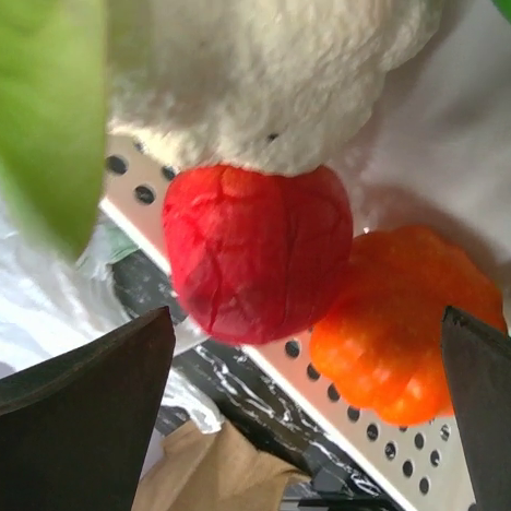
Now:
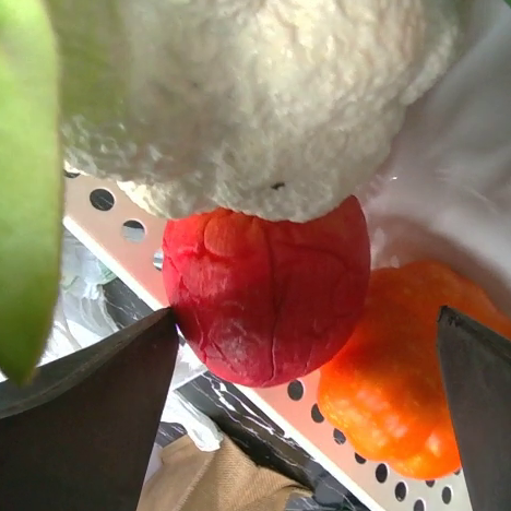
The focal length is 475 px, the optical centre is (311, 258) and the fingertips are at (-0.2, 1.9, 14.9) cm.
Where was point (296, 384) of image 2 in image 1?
[292, 343]
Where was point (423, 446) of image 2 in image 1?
[404, 389]
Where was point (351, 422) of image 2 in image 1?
[340, 370]
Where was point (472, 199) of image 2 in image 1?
[453, 169]
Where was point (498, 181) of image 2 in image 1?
[476, 151]
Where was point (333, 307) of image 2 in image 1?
[320, 263]
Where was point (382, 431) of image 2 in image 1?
[368, 377]
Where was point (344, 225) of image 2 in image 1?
[333, 185]
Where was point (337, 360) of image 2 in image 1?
[328, 315]
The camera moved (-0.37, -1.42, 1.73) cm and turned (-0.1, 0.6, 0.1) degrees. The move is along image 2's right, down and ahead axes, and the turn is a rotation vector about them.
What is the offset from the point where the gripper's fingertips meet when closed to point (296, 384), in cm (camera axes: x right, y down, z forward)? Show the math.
Same point in image 1: (292, 343)
Lens distortion: small
Without the rotation = (292, 343) rotated by (0.1, -0.6, -0.1) degrees = (287, 342)
Shift in y = 342 - 384 = -42 px
Pixels from centre = 342 - 258 = 84 px
Depth = (focal length × move down - pixels from centre × move ahead) / shift = (475 × (-1.42) - 84 × 1.73) / (-42) = (-674.5 - 145.32) / (-42) = -819.82 / (-42) = 19.5 cm
Right of the camera = (x - centre x) × depth / focal length = (296 - 311) × 19.5 / 475 = -0.6 cm
Down from the camera = (y - centre y) × depth / focal length = (384 - 258) × 19.5 / 475 = 5.2 cm
Offset = (right, down, depth) - fingertips = (-0.6, 5.2, 19.5) - (-0.2, 1.9, 14.9) = (-0.4, 3.3, 4.6) cm
If I closed now, would that point be between the fingertips? no
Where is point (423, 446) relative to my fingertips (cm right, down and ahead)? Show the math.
Same point in image 1: (404, 389)
Lens distortion: small
Without the rotation = (404, 389) rotated by (0.1, -0.6, -0.1) degrees = (399, 388)
Shift in y = 388 - 446 = -58 px
Pixels from centre = 388 - 258 = 130 px
Depth = (focal length × move down - pixels from centre × move ahead) / shift = (475 × (-1.42) - 130 × 1.73) / (-58) = (-674.5 - 224.9) / (-58) = -899.4 / (-58) = 15.5 cm
Right of the camera = (x - centre x) × depth / focal length = (423 - 311) × 15.5 / 475 = 3.7 cm
Down from the camera = (y - centre y) × depth / focal length = (446 - 258) × 15.5 / 475 = 6.1 cm
Offset = (right, down, depth) - fingertips = (3.7, 6.1, 15.5) - (-0.2, 1.9, 14.9) = (3.9, 4.2, 0.6) cm
If I closed now, would that point be between the fingertips? no
